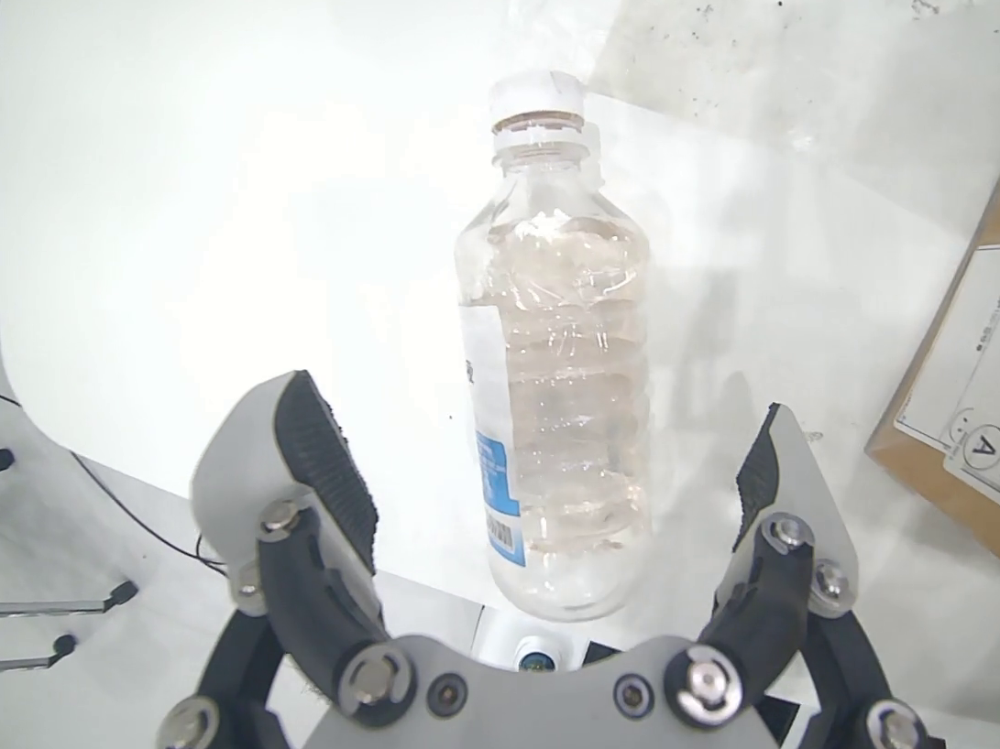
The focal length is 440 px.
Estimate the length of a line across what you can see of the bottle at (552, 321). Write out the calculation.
True span ~ 17.6 cm
Opposite edges: (552, 71), (553, 620)
Span in pixels = sqrt((553 - 552)**2 + (620 - 71)**2) = 549 px
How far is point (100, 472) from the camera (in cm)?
100.1
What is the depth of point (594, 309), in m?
0.13
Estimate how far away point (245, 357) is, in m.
0.21
